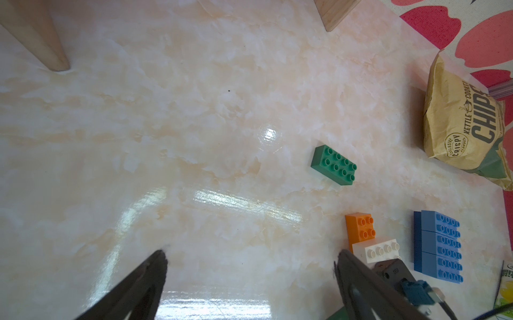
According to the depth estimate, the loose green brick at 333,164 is 0.255 meters from the camera.
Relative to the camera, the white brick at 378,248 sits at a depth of 0.238 meters.
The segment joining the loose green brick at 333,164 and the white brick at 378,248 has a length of 0.118 meters.
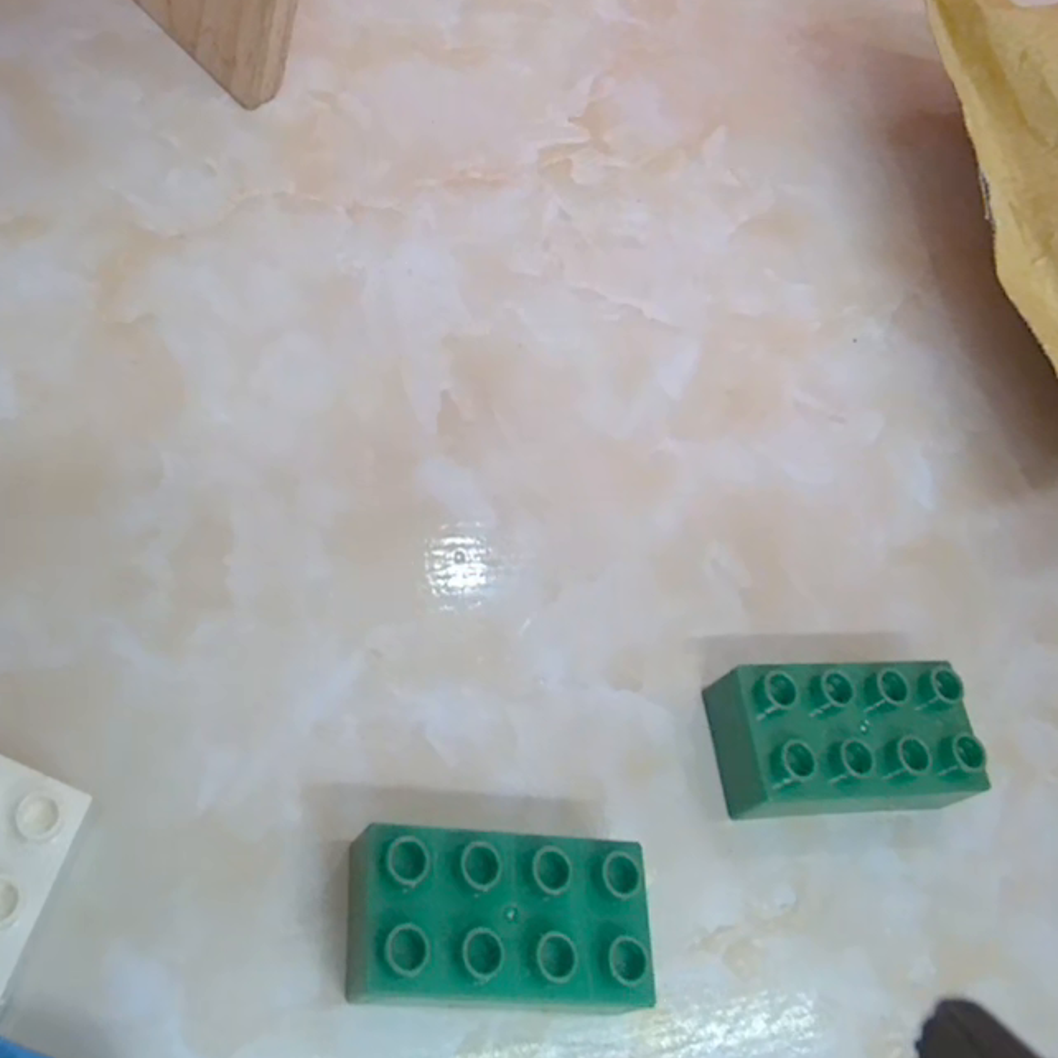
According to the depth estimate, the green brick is 0.235 meters from the camera.
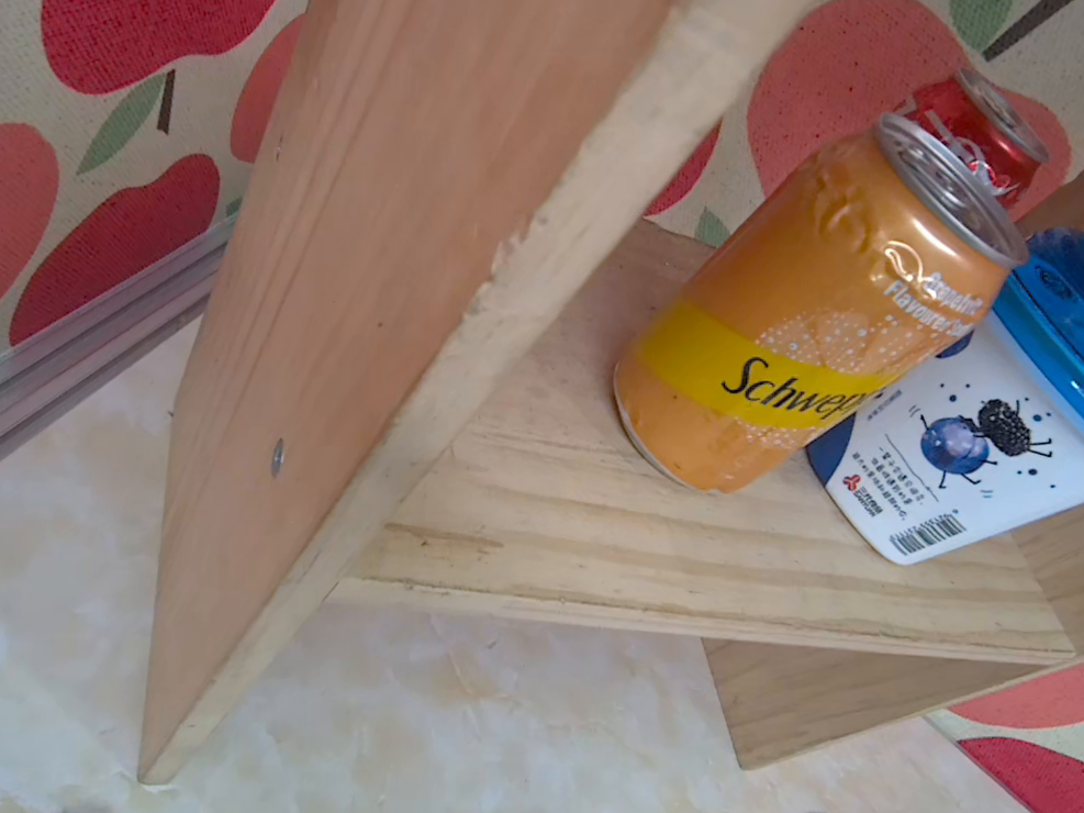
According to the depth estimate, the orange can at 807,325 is 0.212 meters from the camera.
